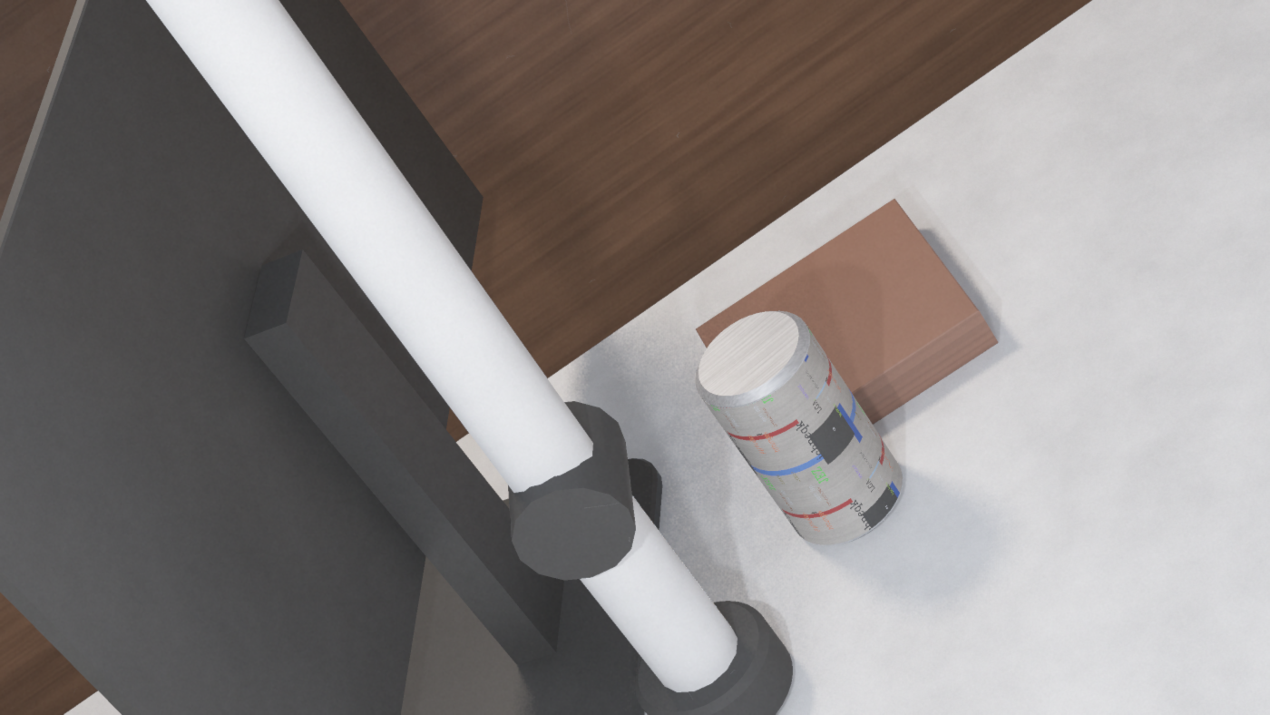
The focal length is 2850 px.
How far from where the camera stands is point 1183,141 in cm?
161.0

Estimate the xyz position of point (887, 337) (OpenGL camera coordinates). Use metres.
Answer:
(0.140, 0.011, -1.576)

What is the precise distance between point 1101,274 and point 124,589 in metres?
0.593

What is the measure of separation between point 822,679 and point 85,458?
16.22 inches

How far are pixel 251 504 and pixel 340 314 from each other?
13.1 centimetres

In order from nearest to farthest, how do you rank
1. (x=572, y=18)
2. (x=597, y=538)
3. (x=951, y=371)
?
(x=597, y=538), (x=951, y=371), (x=572, y=18)

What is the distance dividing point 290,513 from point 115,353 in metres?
0.142

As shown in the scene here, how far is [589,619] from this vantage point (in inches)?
61.60

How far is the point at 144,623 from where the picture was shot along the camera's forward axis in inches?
49.45

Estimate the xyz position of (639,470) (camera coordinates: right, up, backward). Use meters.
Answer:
(0.002, -0.065, -1.632)

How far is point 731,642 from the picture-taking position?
57.08 inches

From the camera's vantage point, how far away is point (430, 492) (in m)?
1.484

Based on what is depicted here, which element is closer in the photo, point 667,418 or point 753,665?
point 753,665

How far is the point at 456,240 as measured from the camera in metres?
1.677

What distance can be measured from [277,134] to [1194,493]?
504 millimetres

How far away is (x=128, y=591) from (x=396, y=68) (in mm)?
661

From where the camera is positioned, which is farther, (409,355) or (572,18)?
(572,18)

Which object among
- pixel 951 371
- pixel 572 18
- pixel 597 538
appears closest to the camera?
pixel 597 538

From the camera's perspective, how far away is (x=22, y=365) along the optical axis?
1.234m

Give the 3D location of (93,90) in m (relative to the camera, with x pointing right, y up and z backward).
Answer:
(-0.258, 0.128, -1.361)

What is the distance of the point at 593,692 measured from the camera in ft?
4.993

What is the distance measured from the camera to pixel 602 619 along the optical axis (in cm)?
155.9
